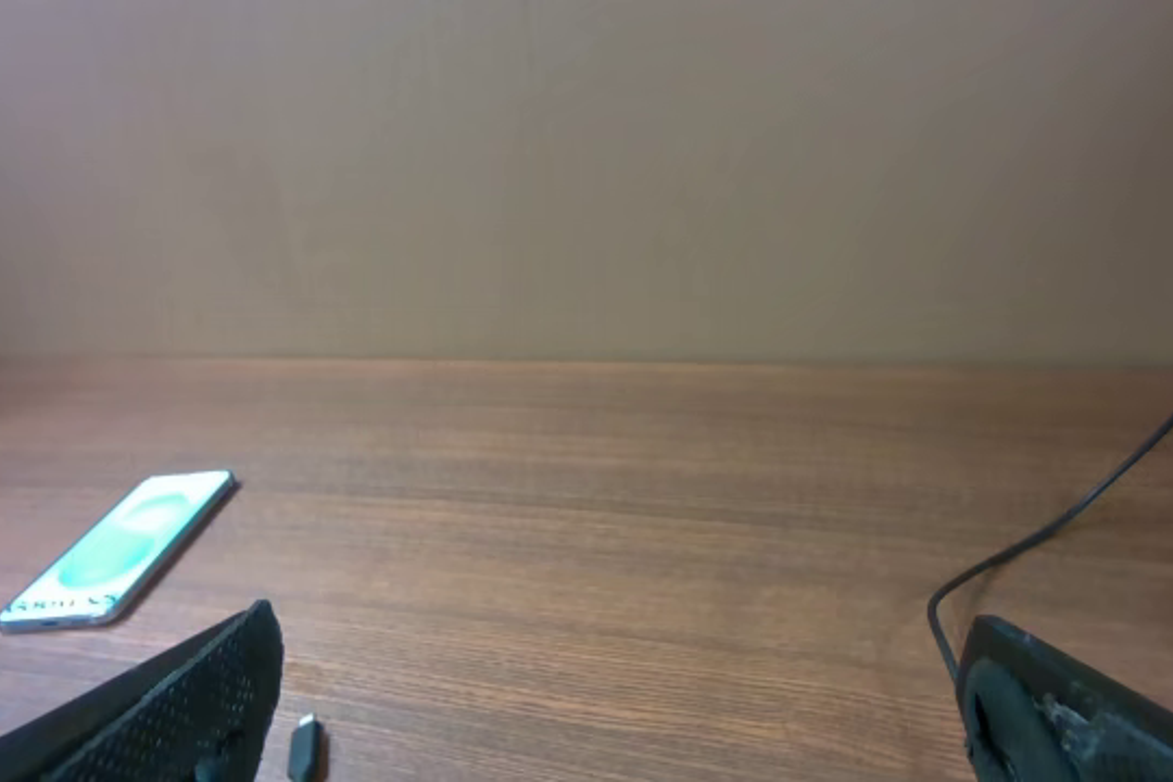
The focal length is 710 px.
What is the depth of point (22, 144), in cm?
68.0
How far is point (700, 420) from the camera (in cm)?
53.0
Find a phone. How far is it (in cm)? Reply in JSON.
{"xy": [90, 585], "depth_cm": 39.9}
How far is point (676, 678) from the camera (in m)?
0.32
